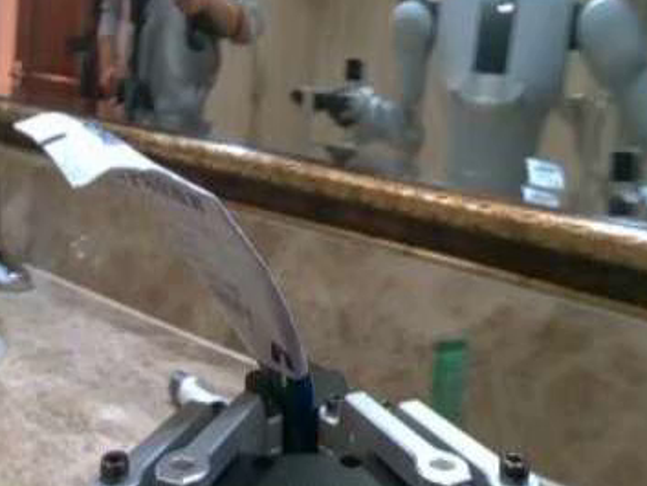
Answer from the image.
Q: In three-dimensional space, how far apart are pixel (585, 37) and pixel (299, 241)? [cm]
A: 93.1 cm.
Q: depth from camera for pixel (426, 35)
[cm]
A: 144.1 cm.
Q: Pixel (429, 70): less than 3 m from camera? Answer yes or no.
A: Yes.
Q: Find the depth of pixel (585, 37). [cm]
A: 130.2 cm.
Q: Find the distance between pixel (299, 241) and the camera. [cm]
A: 64.6 cm.
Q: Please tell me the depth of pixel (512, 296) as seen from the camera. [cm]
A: 55.9 cm.
